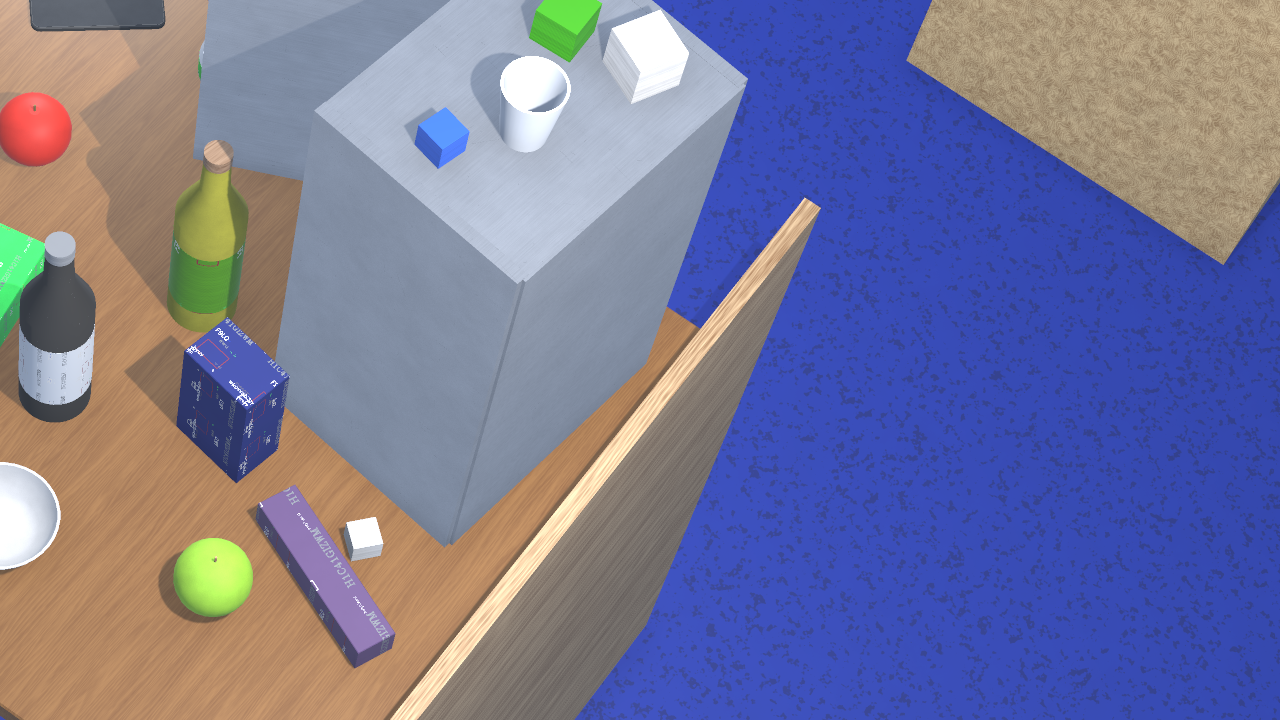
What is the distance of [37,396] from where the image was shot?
336.5 centimetres

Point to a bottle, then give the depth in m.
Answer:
[208, 245], 3.336 m

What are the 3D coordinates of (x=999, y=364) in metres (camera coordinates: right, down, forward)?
(0.502, 0.006, 4.506)

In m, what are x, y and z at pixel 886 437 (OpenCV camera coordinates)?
(0.338, 0.106, 4.415)

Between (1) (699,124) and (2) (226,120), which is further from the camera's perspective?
(2) (226,120)

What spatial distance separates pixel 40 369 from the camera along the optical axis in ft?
10.868

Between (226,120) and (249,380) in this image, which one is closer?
(249,380)

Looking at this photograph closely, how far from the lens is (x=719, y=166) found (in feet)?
15.050

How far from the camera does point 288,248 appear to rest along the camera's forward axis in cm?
356.2

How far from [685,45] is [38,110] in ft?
2.632

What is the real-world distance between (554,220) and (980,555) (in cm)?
151.9

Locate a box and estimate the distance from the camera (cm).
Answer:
(325, 576), 333.2 cm

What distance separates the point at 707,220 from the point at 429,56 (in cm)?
151.9

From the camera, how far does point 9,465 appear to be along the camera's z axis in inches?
131.36

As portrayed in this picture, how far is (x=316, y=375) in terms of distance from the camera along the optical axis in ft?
11.026

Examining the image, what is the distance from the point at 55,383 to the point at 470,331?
521 millimetres

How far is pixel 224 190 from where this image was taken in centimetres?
329.2

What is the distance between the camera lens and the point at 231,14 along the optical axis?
3351mm

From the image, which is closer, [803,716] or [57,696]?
[57,696]
